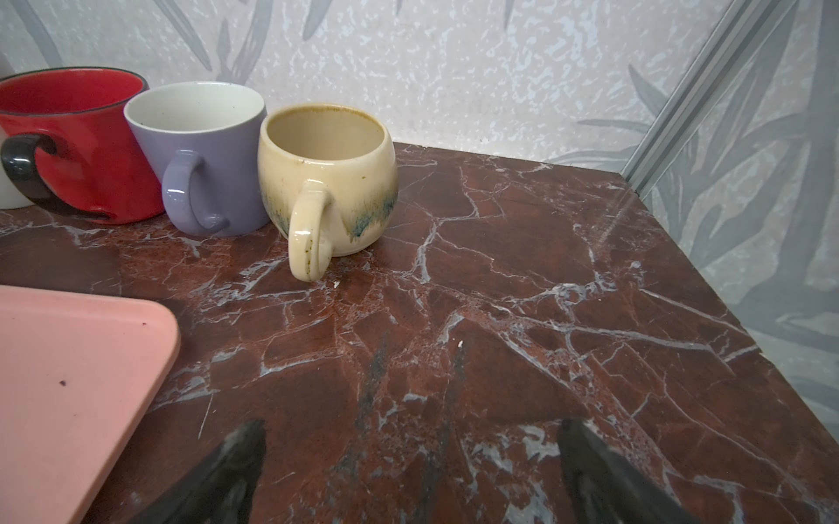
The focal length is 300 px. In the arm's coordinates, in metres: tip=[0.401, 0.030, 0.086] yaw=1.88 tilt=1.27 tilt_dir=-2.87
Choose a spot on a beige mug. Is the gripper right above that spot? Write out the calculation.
Beige mug: pixel (327, 181)
Spot straight below the gripper: (389, 489)
Gap right in the image ≈ -0.048 m
Gap up in the image ≈ 0.132 m
Image right, in the arm's axes = (cos(yaw), sin(yaw)) = (cos(1.88), sin(1.88)) = (-0.304, 0.953)
Image up, in the arm's axes = (-sin(yaw), cos(yaw)) = (-0.953, -0.304)
Move = gap right × image right + gap up × image up = -0.048 × (-0.304, 0.953) + 0.132 × (-0.953, -0.304) = (-0.111, -0.086) m
Goal = tip + move = (0.401, 0.030) + (-0.111, -0.086) = (0.290, -0.056) m
Distance to move = √((-0.111)² + (-0.086)²) = 0.140 m
Lined up (within 0.02 m)? 0.140 ≥ 0.02, so no
